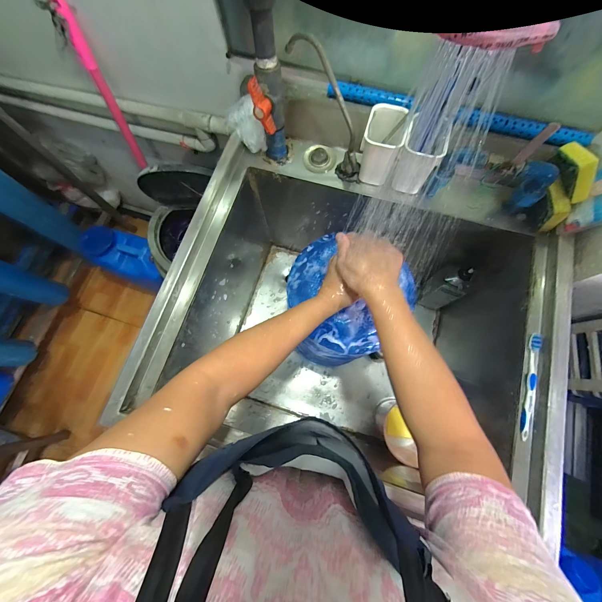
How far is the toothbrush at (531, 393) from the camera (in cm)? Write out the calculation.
Opposite edges: (536, 333), (523, 441)
True size across the view: about 18.1 cm
Size in the image = sqrt((536 - 523)^2 + (441 - 333)^2) = 109 px
Focal length: about 270 px
Depth = focal length * true size / size in the image = 270 * 18.1 / 109 = 44.8 cm
